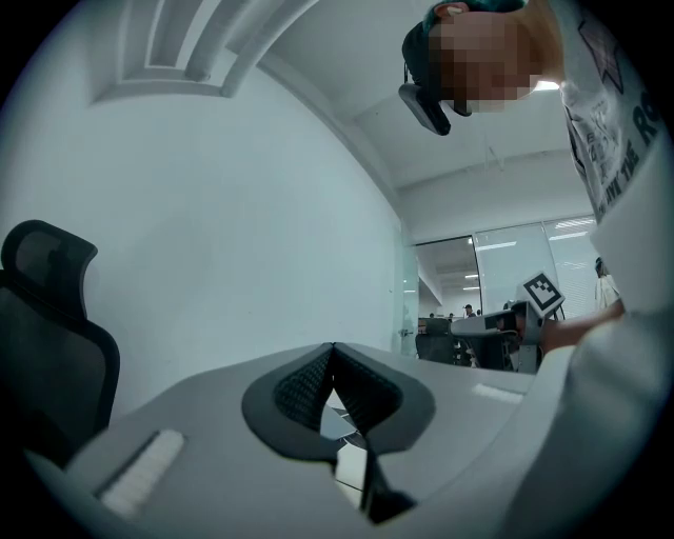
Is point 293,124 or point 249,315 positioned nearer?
point 249,315

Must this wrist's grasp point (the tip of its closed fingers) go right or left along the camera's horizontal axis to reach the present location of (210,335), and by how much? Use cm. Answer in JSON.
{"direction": "left", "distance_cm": 42.8}

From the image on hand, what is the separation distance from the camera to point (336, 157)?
112.5cm

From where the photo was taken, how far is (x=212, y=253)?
0.470 metres

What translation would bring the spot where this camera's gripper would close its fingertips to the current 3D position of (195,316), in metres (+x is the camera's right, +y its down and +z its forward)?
(-0.461, 0.107, 0.293)

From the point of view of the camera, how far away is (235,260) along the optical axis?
1.746 ft

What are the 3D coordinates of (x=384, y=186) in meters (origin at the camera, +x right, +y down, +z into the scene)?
(0.816, -1.326, 2.394)

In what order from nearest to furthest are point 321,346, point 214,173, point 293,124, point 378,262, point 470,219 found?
point 321,346, point 214,173, point 293,124, point 378,262, point 470,219

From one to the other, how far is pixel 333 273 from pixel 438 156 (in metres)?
2.737

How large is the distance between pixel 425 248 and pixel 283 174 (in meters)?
3.648

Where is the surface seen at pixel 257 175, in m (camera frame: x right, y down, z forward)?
(-0.353, -0.418, 0.620)

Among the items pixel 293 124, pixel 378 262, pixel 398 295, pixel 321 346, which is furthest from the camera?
pixel 398 295

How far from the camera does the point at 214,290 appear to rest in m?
0.464

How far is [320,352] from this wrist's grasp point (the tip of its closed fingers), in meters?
0.022

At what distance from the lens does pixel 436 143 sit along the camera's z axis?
1813 millimetres

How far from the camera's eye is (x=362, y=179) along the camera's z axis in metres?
1.434

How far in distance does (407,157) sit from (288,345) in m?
3.009

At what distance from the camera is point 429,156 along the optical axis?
2.070 metres

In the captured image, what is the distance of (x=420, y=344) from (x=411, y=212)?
93.72 inches

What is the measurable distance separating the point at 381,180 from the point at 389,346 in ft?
7.758

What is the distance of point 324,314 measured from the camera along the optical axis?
2.797 feet

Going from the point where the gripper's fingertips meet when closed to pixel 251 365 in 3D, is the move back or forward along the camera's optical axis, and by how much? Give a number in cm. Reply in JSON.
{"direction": "back", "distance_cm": 3.7}

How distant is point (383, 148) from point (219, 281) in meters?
2.777

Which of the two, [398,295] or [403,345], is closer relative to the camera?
[403,345]

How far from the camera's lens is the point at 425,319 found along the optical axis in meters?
1.292

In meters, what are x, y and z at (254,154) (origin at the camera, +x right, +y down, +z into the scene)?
(-0.381, -0.532, 0.606)

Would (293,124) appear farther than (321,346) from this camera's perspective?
Yes
